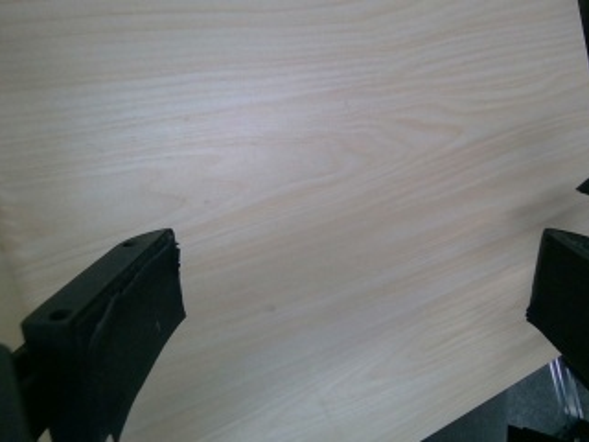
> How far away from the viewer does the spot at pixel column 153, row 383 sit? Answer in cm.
The camera is 25.5cm from the spot at pixel column 153, row 383.
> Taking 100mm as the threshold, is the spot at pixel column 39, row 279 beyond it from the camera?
Yep.
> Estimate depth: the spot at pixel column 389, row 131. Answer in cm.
I'd estimate 31.2cm.
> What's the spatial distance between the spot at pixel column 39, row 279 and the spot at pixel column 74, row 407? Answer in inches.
They're about 7.9in apart.
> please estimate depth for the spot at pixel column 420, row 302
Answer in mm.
Estimated at 326mm.
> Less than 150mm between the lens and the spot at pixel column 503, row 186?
Nope.
